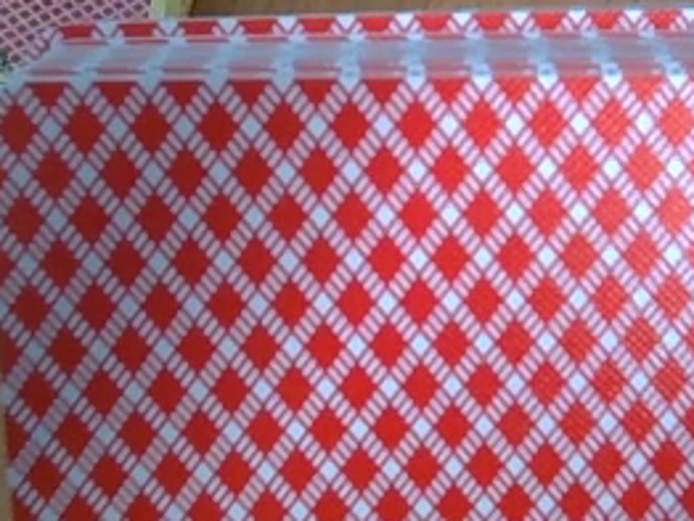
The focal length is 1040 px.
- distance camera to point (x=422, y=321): 0.064 metres.
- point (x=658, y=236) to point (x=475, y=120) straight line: 0.013 metres.
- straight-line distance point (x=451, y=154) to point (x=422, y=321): 0.010 metres.
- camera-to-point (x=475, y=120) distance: 0.061 metres.
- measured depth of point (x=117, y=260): 0.065 metres.
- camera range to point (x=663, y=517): 0.066 metres.
